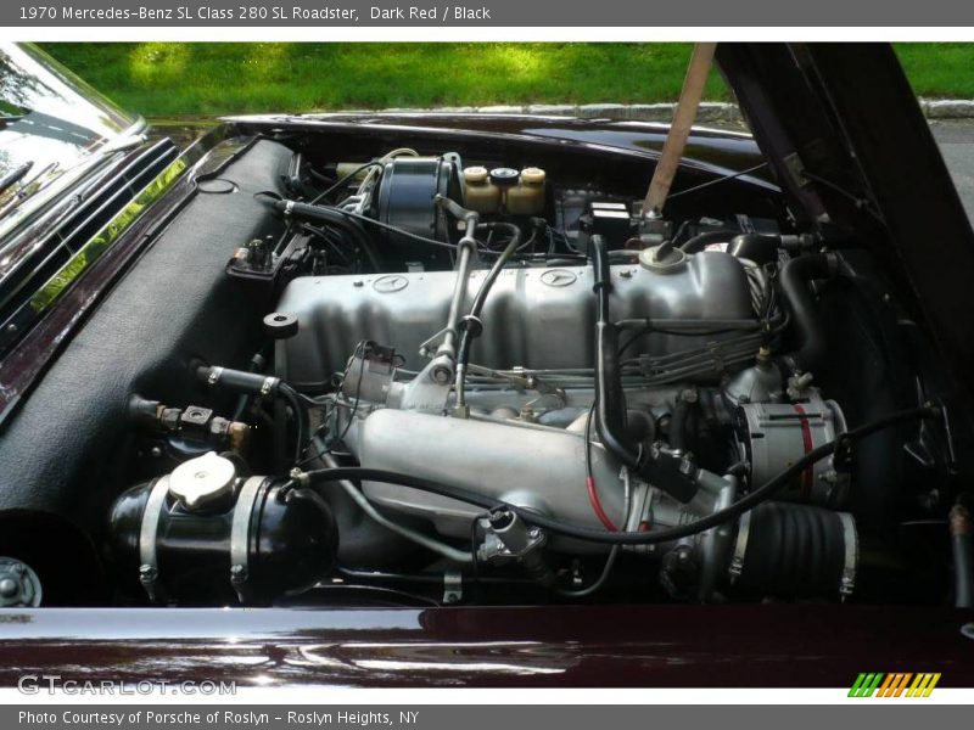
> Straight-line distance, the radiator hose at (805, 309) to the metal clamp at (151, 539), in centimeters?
87.4 cm.
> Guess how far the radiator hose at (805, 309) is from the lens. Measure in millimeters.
1383 mm.
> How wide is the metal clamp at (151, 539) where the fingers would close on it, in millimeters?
19 mm.
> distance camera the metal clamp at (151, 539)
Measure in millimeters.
1130 mm.
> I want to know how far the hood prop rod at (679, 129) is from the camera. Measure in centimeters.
154.3 cm.
